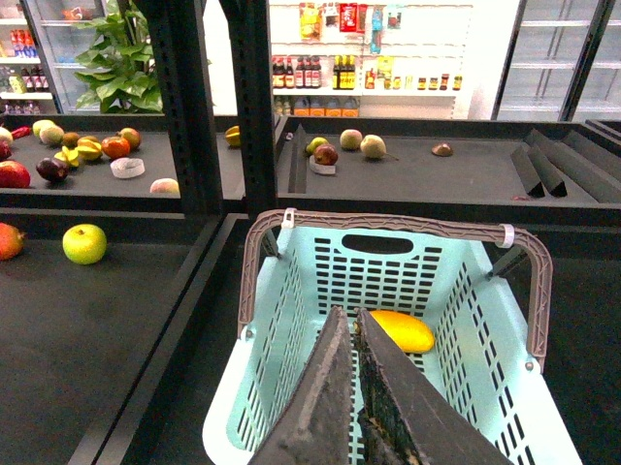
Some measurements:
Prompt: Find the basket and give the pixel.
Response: (292, 321)

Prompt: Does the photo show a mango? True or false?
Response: True.

